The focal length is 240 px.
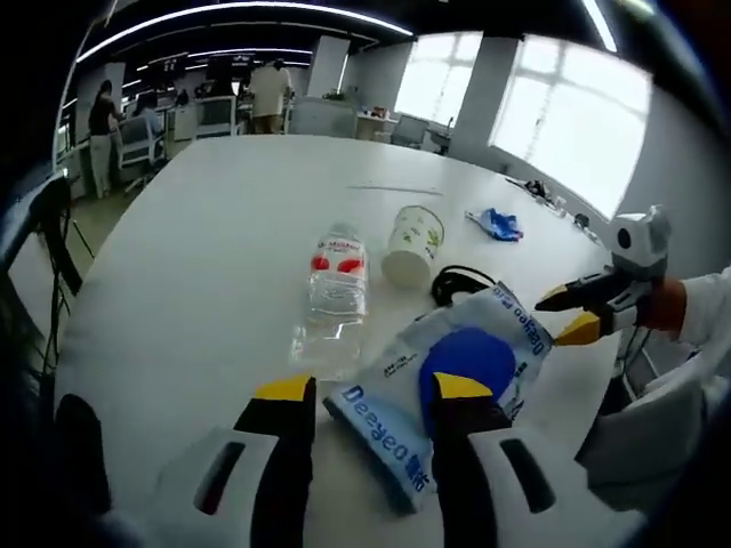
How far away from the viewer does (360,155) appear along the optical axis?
2.358 feet

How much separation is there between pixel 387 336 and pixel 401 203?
0.319 m

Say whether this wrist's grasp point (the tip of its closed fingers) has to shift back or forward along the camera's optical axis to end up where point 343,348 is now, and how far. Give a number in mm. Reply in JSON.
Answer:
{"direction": "forward", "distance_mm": 37}

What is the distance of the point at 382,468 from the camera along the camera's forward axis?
109 millimetres

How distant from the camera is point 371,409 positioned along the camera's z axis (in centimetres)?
13.5

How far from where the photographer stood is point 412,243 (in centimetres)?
24.2

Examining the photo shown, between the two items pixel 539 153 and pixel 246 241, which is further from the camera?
pixel 539 153

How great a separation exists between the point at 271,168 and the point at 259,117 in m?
2.278

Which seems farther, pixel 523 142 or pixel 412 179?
pixel 523 142

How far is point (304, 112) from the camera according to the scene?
4.203 ft

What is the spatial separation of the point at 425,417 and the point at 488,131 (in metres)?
3.195

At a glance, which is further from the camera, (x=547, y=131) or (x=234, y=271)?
(x=547, y=131)

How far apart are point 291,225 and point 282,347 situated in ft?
0.624

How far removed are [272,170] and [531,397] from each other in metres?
0.597

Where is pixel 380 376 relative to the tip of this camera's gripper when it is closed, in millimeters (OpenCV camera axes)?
(8, 21, 30)

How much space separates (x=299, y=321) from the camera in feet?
0.666

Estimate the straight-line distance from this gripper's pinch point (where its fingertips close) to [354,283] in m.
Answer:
0.071

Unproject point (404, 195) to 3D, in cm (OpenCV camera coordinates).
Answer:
(7.0, -16.7, 50.7)

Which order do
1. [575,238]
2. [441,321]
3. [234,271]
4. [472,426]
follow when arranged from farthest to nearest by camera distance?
1. [575,238]
2. [234,271]
3. [441,321]
4. [472,426]

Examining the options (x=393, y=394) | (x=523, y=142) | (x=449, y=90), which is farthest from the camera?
(x=449, y=90)

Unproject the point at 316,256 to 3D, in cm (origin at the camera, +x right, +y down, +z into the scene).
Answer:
(-4.7, -1.3, 19.8)

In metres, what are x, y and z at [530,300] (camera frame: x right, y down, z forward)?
(0.245, 0.045, 0.316)

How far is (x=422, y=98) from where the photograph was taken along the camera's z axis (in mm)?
3282

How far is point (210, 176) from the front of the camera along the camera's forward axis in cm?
39.9

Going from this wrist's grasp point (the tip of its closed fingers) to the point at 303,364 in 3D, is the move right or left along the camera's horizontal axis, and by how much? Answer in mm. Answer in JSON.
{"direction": "left", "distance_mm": 48}

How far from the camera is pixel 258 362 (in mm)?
162

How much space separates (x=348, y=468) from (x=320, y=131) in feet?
5.515
